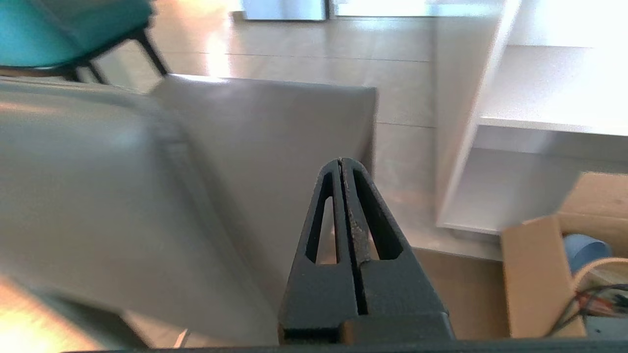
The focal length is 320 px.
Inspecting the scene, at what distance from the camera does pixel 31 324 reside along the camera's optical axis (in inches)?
36.21

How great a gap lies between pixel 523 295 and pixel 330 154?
592 mm

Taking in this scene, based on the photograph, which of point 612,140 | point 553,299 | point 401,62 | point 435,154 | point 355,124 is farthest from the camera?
point 401,62

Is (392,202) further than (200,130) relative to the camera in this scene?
Yes

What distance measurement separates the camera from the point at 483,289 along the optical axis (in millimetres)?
838

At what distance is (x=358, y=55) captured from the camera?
1.95m

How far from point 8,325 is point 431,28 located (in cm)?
246.9

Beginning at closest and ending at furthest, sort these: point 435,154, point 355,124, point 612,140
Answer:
point 355,124
point 612,140
point 435,154

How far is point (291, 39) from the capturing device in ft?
7.32

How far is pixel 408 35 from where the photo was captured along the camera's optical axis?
2043 mm

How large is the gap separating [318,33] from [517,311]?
2100 mm

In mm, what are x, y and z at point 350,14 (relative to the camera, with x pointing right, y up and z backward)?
(228, 1168, -2237)

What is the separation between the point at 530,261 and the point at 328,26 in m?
2.08

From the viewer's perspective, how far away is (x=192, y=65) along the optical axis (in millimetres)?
2173

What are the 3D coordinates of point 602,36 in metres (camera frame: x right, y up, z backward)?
(0.645, 0.323, -0.711)

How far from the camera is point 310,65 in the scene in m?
1.94

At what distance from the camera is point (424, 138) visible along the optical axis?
1.32 meters

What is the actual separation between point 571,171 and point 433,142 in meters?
0.47

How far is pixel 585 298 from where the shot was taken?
59.4 centimetres

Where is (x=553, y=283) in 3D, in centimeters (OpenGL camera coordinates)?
(49.6, -22.3, -65.9)

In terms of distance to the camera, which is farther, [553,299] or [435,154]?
[435,154]

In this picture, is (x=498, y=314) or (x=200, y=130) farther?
(x=498, y=314)

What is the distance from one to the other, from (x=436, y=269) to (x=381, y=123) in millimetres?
736
